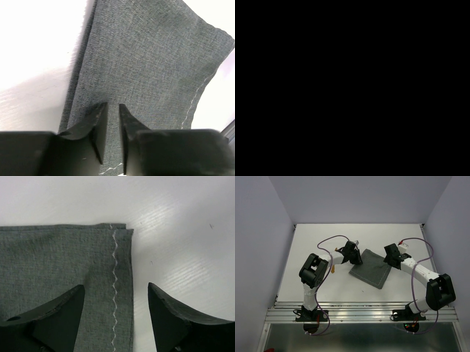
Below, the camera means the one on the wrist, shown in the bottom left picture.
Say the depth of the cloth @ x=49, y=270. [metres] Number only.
0.238

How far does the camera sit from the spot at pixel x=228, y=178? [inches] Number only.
8.1

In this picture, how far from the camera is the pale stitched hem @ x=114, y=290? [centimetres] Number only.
23.3

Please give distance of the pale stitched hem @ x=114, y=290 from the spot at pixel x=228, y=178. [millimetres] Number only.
210

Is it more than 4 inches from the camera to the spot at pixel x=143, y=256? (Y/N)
Y

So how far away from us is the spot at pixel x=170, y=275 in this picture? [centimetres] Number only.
22.6

